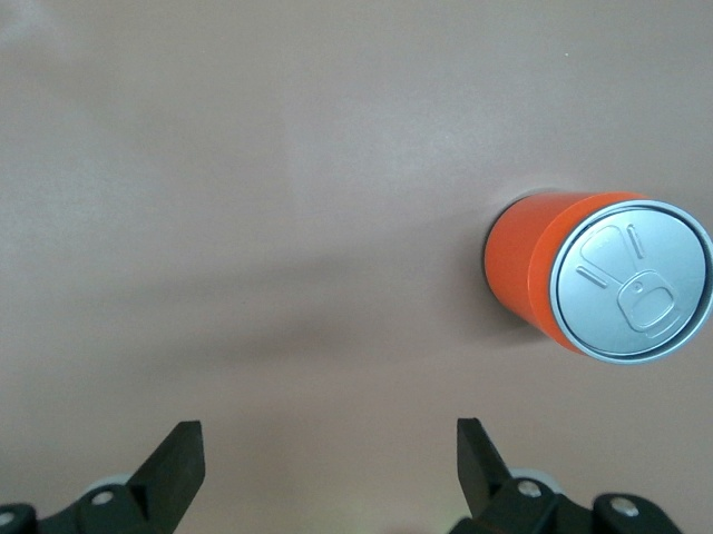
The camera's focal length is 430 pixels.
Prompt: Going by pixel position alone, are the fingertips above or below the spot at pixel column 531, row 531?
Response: above

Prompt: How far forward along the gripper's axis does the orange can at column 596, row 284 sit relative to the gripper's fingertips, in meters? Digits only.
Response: 0.263

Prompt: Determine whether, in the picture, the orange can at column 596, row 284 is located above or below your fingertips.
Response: above

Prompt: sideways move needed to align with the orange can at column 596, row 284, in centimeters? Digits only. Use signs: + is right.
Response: +24.9

